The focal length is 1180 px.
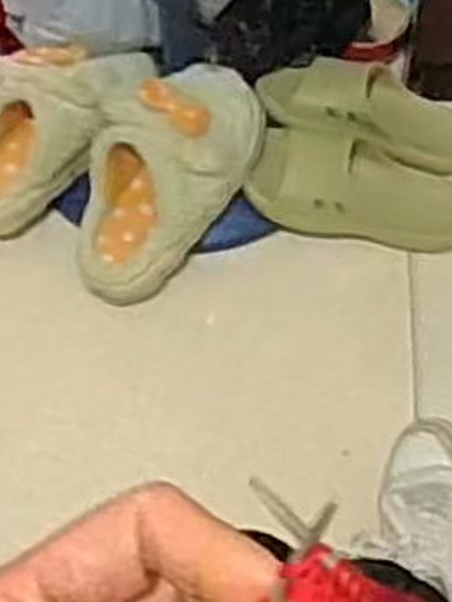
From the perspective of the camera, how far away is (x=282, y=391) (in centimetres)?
119.3

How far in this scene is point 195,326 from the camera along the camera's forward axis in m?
1.257

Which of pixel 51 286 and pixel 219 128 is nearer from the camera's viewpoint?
pixel 219 128

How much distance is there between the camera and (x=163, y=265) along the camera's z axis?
3.960 feet

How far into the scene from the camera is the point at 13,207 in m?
1.240

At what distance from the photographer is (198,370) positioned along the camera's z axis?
1.223 m

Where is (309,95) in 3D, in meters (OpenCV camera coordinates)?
(0.088, -0.219, 1.242)

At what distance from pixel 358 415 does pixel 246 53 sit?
1.295ft

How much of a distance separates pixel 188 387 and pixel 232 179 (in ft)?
0.702

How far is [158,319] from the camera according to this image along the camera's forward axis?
4.153 ft

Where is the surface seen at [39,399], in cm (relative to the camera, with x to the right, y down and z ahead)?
(-18.1, 9.5, 119.9)

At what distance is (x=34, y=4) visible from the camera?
120.0 centimetres

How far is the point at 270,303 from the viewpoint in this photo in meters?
1.261

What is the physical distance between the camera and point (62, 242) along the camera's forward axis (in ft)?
4.337

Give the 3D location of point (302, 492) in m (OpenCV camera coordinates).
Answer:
(0.070, 0.174, 1.093)

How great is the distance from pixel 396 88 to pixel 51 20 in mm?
388

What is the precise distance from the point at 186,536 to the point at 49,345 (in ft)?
3.328

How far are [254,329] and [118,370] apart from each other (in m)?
0.145
